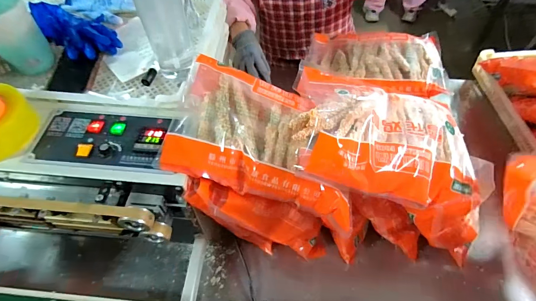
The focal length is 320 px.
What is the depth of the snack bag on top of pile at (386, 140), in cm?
49.9
